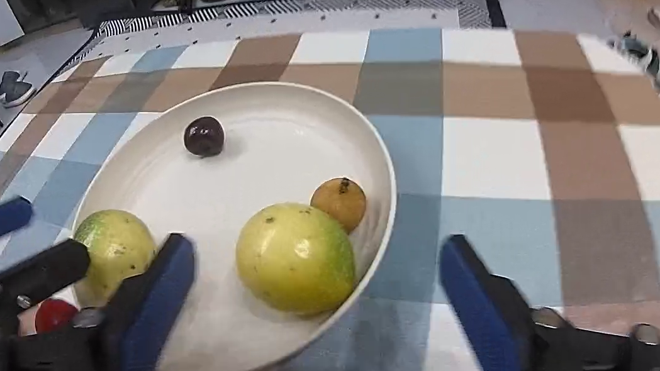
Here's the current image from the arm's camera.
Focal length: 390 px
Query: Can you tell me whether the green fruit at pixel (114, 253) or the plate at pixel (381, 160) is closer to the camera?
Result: That would be the green fruit.
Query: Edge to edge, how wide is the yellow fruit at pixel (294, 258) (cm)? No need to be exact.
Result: It's about 5 centimeters across.
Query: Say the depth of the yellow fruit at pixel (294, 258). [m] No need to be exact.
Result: I'd say 0.15 meters.
